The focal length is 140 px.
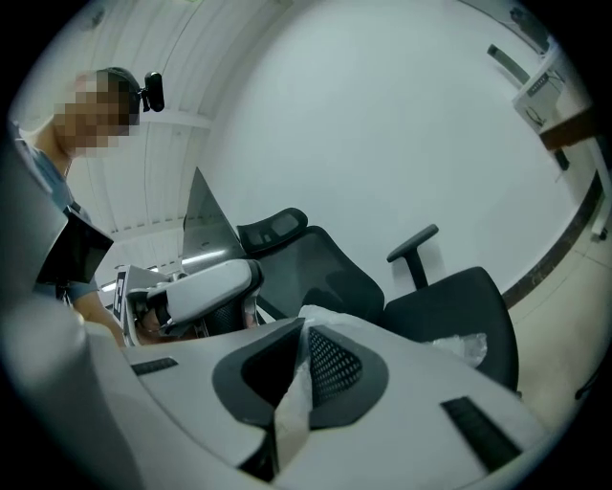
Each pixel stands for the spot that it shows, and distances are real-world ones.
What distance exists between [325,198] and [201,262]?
3.159 feet

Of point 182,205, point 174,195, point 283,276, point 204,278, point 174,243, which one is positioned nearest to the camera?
point 204,278

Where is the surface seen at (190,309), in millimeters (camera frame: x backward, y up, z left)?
(-88, -51, 87)

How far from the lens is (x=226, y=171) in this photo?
3.792 ft

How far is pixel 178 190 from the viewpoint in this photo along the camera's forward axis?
66.42 inches

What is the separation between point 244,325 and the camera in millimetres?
129

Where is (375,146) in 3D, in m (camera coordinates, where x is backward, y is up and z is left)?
(-0.542, 0.438, -0.319)

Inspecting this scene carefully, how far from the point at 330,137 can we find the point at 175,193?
234.7 centimetres

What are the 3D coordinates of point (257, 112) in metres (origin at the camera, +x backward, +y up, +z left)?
(-0.827, 0.981, 0.351)

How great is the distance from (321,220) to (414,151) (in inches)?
21.81

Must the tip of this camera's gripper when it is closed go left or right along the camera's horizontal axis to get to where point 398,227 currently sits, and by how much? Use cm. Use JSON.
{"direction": "right", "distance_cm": 42.5}

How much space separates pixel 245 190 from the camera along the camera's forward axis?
3.498ft

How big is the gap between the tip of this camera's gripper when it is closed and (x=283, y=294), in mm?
412

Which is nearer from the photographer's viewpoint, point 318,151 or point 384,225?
point 384,225

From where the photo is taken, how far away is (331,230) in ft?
2.505

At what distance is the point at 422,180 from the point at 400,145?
176 mm

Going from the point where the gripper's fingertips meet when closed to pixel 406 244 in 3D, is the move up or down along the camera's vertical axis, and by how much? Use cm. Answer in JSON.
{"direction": "up", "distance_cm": 5.0}

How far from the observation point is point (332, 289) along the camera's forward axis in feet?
1.794

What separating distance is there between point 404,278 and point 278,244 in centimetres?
60.9

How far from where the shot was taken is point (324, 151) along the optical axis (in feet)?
2.211

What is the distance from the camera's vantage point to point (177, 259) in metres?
2.832

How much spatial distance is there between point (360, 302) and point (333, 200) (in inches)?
19.82

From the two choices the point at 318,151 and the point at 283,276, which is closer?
the point at 283,276

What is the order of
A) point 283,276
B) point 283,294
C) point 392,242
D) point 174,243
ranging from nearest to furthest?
point 283,294
point 283,276
point 392,242
point 174,243

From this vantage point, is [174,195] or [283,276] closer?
[283,276]

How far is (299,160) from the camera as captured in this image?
761 millimetres

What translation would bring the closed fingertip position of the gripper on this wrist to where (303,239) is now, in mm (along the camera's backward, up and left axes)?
(-591, 72, -1)
